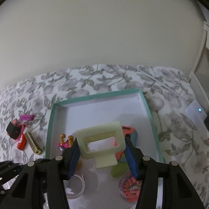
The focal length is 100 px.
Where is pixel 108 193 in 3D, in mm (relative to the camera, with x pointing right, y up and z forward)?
(9, -167, 130)

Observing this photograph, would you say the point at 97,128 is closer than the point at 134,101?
Yes

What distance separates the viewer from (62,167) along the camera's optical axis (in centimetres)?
6.3

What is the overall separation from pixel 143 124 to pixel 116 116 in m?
0.065

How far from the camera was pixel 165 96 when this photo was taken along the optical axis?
246 mm

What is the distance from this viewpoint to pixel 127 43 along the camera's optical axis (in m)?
0.306

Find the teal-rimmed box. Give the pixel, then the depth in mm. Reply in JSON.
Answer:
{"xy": [98, 96], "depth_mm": 243}

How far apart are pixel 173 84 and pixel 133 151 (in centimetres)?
30.5

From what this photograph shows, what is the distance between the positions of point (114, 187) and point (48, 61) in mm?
515

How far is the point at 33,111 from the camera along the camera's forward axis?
275 millimetres

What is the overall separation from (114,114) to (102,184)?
0.158 metres

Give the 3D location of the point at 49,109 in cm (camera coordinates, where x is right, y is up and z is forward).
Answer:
(-16.8, -1.3, 26.9)

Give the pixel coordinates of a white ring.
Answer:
(80, 186)

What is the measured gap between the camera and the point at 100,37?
0.982ft

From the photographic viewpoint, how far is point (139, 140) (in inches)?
7.40

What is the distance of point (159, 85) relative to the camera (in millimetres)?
272

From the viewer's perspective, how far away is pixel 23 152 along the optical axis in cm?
19.1

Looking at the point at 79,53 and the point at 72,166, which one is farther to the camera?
the point at 79,53

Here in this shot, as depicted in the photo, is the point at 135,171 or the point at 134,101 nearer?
the point at 135,171
